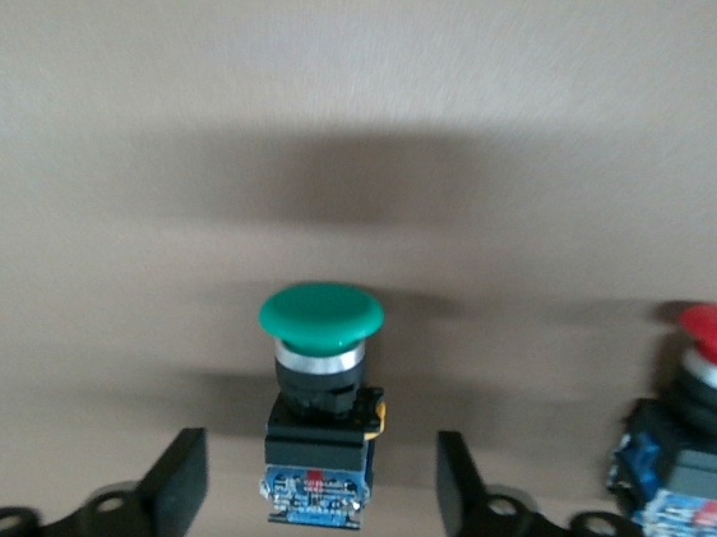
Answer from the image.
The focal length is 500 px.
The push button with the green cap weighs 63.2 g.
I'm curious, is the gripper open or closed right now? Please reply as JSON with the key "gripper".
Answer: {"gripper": "open"}
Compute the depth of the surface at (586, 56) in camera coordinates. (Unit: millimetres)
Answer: The estimated depth of the surface at (586, 56) from the camera is 149 mm.
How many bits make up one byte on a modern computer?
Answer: Eight bits
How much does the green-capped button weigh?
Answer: The green-capped button weighs 63.2 g.
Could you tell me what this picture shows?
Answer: Two push buttons with mushroom-shaped caps, one green and one red, sit on a plain pale surface, with a pair of black gripper fingers reaching in from the bottom edge.
